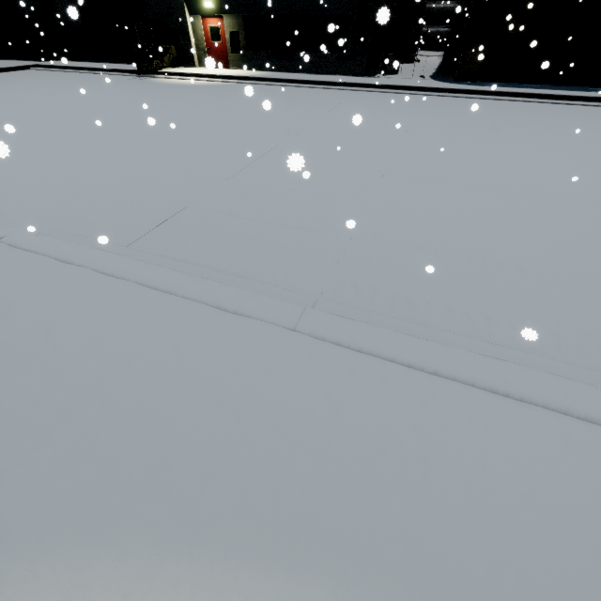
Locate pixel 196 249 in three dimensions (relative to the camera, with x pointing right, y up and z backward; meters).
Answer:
(-1.51, 0.74, -4.36)

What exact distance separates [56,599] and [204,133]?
32.4 feet

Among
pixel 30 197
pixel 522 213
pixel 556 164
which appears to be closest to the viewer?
pixel 522 213

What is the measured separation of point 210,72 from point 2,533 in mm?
21298

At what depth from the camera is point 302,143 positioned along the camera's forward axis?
818 cm

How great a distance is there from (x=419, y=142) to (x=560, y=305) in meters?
6.48

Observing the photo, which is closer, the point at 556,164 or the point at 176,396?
the point at 176,396

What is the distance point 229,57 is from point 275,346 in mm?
21684

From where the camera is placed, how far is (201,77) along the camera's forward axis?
16922 millimetres

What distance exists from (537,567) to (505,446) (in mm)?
649

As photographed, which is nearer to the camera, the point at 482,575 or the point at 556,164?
the point at 482,575

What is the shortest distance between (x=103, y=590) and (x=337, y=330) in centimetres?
223

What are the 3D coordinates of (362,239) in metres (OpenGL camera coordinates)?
(0.95, 0.92, -4.56)

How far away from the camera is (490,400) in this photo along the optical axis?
2332 mm

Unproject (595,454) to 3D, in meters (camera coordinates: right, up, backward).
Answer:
(2.02, -1.06, -2.05)

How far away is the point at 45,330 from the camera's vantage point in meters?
2.87

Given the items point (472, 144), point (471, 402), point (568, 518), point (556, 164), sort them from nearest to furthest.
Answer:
point (568, 518) < point (471, 402) < point (556, 164) < point (472, 144)

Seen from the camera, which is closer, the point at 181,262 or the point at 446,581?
the point at 446,581

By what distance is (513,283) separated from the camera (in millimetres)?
3812

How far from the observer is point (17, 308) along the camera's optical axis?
3076 millimetres

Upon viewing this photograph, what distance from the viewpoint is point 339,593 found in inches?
61.2

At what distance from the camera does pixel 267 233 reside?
15.4ft

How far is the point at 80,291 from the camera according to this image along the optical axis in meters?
3.27
